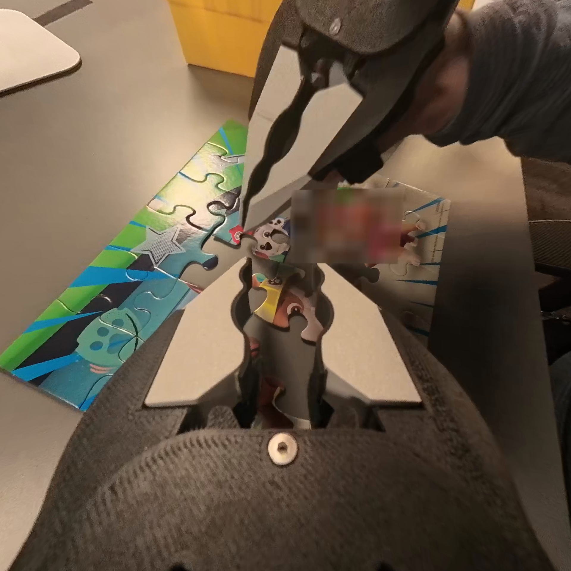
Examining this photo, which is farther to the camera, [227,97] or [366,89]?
[227,97]

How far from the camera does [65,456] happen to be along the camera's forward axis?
0.172 feet

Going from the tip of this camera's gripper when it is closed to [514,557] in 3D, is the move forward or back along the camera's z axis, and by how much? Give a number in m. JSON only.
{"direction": "back", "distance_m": 0.114}

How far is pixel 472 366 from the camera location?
6.31 inches

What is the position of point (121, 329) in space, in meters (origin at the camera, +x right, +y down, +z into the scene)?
(-0.102, 0.028, 0.149)

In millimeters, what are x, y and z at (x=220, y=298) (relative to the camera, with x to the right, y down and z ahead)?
(-27, 5, 100)

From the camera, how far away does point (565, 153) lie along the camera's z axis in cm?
17.0

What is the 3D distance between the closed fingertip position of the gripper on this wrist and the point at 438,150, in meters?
0.235

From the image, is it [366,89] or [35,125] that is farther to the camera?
[35,125]

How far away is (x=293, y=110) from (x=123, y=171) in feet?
0.521

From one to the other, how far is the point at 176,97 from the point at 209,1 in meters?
0.087

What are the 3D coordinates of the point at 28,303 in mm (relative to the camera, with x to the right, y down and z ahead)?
(-162, 11, 151)

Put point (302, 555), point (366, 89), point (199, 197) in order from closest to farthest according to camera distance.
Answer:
point (302, 555), point (366, 89), point (199, 197)

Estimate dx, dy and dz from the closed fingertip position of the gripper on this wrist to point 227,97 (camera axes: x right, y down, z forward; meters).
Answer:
(-0.064, -0.192, 0.111)

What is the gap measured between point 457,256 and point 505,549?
0.204 m

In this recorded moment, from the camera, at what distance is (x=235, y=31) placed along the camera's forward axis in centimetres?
24.5

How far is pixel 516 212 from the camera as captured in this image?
228 millimetres

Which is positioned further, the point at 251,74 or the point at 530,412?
the point at 251,74

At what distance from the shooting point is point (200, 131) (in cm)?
23.5

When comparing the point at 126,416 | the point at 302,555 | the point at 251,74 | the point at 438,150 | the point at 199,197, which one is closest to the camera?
the point at 302,555

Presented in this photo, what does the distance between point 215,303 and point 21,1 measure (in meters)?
0.534

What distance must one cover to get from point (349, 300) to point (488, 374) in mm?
134

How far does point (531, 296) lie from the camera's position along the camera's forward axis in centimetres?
18.8

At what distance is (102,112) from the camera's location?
0.234 metres

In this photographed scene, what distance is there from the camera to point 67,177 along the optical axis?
0.196 m

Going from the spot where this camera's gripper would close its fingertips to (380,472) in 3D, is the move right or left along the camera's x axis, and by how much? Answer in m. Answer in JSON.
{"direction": "right", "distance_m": 0.018}
